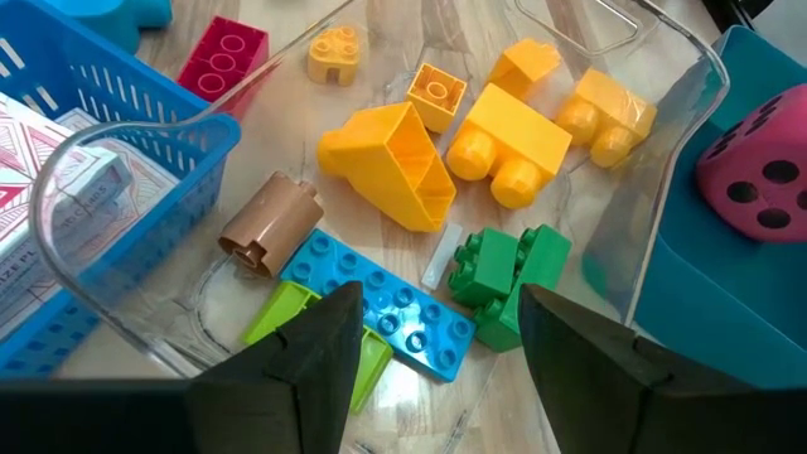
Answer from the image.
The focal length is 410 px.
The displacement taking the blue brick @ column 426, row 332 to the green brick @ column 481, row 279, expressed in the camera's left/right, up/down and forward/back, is 3 centimetres right, 3 centimetres up and 0 centimetres back.
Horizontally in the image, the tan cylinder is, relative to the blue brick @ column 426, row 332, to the left.
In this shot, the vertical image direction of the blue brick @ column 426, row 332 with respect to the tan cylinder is down.
